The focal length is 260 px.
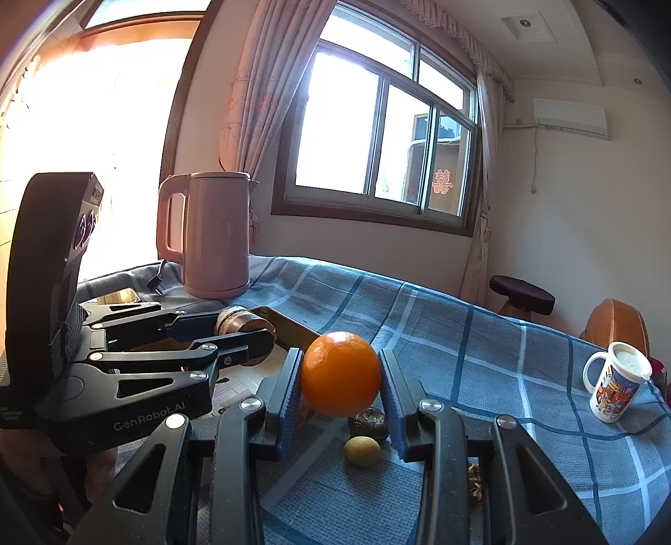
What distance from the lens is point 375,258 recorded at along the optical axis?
162.2cm

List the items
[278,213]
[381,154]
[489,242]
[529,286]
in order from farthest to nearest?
[489,242], [529,286], [381,154], [278,213]

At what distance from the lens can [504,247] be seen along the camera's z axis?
211.1 cm

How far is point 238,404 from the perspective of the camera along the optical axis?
0.076 m

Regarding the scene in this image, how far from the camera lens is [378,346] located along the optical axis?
344mm

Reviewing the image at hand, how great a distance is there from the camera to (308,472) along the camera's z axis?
0.161 metres

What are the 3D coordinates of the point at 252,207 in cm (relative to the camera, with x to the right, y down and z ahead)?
(-40.1, -37.9, 111.0)

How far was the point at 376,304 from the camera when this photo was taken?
1.408ft

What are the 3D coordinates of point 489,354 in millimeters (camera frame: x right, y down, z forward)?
(229, 100, 334)

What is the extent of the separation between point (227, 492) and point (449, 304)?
420 millimetres

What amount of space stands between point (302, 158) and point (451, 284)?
170.3cm

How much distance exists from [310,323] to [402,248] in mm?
1453

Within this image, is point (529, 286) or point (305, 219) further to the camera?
point (529, 286)

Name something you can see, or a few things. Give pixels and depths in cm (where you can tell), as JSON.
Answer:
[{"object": "blue checked tablecloth", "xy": [461, 356], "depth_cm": 33.5}, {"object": "small yellow-green fruit", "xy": [362, 451], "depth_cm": 16.9}, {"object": "lidded printed mug", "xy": [615, 382]}, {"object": "dark brownish fruit", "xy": [368, 424], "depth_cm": 19.4}]

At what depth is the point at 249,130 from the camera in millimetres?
879

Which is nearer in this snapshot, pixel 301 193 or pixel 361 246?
pixel 301 193

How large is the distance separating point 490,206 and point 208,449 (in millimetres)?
2608

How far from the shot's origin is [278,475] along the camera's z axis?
0.154m
